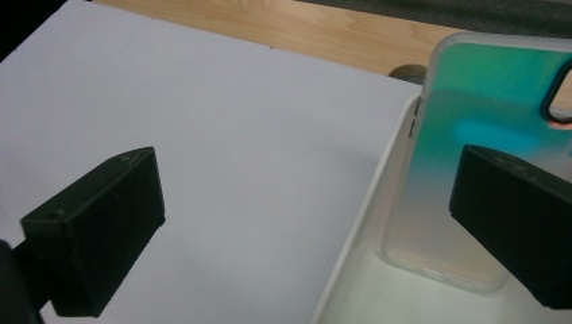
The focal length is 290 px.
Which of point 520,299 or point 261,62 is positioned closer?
point 520,299

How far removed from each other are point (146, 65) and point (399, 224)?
13.58 inches

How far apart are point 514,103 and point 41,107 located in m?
0.487

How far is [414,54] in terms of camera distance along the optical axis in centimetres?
30.8

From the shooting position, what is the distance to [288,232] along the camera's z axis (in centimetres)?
23.2

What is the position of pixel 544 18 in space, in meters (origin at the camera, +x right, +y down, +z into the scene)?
(0.953, -0.528, 1.076)

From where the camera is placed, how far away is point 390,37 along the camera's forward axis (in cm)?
32.5

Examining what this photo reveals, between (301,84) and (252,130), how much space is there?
0.069m

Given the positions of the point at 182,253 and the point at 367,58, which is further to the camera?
the point at 367,58

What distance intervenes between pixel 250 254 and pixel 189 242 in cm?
5.6

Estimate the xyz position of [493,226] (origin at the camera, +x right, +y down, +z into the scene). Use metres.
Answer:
(0.055, 0.017, 0.077)

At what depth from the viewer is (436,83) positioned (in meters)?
0.146

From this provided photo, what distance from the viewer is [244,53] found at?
335 millimetres

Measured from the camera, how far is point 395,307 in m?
0.193

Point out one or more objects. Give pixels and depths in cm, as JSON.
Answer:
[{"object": "phone case", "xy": [437, 197], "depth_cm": 17.2}]

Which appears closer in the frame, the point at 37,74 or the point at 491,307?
the point at 491,307

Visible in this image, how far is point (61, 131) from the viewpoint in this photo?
34.6 cm

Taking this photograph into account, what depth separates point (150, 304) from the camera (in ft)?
0.756
